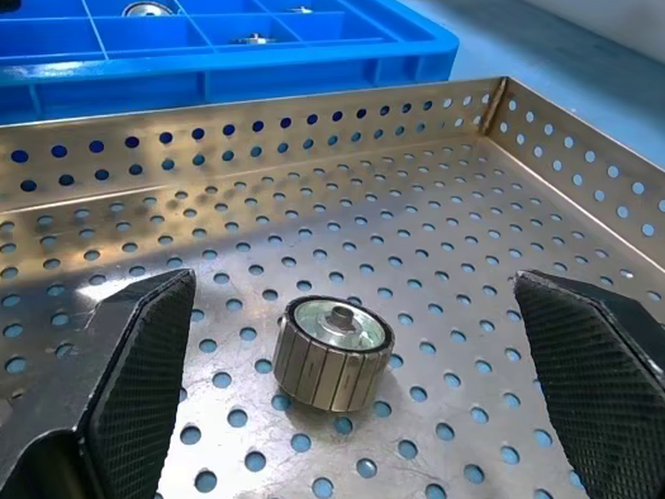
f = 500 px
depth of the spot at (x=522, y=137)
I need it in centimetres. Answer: about 30.0 centimetres
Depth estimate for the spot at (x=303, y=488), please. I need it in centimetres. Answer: about 14.3 centimetres
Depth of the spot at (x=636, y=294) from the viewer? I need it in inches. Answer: about 9.0 inches
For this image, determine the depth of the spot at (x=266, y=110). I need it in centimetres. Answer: about 23.0 centimetres
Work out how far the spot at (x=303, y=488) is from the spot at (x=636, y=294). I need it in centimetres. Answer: about 17.4 centimetres
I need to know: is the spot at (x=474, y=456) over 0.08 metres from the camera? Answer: yep
